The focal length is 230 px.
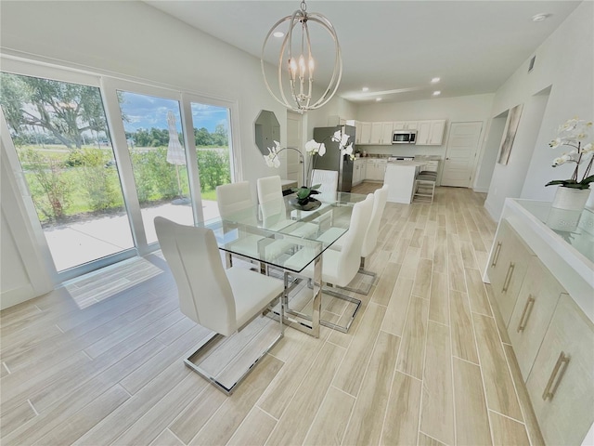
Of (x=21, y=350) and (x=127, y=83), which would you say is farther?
(x=127, y=83)

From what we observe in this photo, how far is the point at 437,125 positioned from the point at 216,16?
675 centimetres

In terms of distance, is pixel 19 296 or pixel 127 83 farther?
pixel 127 83

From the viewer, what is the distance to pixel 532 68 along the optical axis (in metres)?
3.40

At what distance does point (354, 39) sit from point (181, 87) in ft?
7.68

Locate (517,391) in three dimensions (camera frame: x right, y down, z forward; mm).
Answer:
(1251, 956, 1294)

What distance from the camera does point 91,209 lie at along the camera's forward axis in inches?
94.4

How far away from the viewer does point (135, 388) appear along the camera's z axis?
1308mm

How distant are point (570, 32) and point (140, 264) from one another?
534 cm

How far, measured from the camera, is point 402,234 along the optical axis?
358 centimetres

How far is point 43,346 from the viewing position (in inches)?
61.5

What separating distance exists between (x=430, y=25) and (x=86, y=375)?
450 centimetres

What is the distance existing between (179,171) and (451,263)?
143 inches

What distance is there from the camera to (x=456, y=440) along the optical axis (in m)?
1.08

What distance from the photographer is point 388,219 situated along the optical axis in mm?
4246

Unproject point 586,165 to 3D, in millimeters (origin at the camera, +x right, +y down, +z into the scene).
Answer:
(2437, -481, 1922)

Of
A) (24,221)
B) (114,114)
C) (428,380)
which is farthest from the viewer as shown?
(114,114)

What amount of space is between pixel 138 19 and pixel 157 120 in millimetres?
925

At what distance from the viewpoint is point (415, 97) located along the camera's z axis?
6656 millimetres

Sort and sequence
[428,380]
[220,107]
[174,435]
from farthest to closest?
[220,107] → [428,380] → [174,435]

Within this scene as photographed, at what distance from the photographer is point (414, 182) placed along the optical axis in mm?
5305

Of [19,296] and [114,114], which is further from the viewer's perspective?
[114,114]

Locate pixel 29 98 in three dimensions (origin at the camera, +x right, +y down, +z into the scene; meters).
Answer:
(-2.23, -1.03, 1.90)
